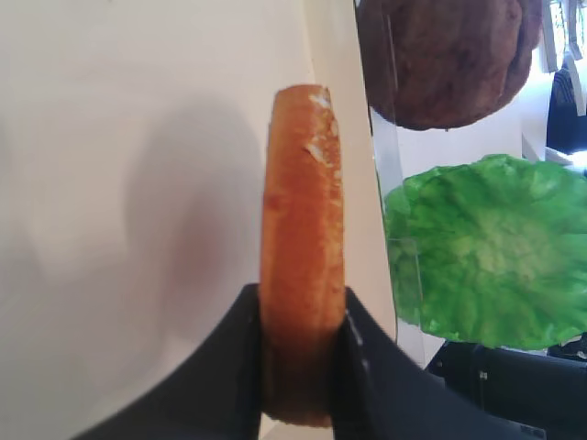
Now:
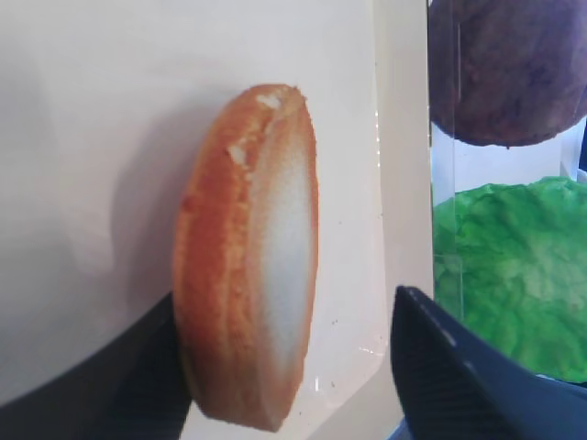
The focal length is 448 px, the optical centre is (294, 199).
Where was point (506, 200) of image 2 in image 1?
[453, 180]
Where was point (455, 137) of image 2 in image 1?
[397, 124]
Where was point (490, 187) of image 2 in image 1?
[437, 169]
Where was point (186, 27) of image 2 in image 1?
[104, 37]
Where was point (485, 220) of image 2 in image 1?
[435, 202]
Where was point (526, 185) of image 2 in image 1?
[469, 165]
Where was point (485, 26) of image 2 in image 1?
[412, 15]
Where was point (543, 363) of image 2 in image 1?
[503, 334]
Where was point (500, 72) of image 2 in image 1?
[430, 59]
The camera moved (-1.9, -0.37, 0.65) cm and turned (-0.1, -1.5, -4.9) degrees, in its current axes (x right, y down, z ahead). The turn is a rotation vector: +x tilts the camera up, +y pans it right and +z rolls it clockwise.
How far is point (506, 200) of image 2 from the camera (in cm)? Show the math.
Same point in image 1: (453, 180)
Lens distortion: small
With the camera's turn undone = (453, 180) rotated by (0.1, 1.5, 4.9) degrees = (467, 193)
Disparity in x = 467 - 506 = -39 px
Pixels from centre = 467 - 294 = 173 px
Depth = (focal length × move right - pixels from centre × move ahead) / disparity = (448 × (-1.9) - 173 × 0.65) / (-39) = (-851.2 - 112.45) / (-39) = -963.65 / (-39) = 24.7 cm
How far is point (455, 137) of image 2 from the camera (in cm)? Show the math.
Same point in image 1: (397, 124)
Lens distortion: small
With the camera's turn undone = (397, 124) rotated by (0.1, 1.5, 4.9) degrees = (416, 132)
Disparity in x = 416 - 455 = -39 px
Pixels from centre = 416 - 294 = 122 px
Depth = (focal length × move right - pixels from centre × move ahead) / disparity = (448 × (-1.9) - 122 × 0.65) / (-39) = (-851.2 - 79.3) / (-39) = -930.5 / (-39) = 23.9 cm
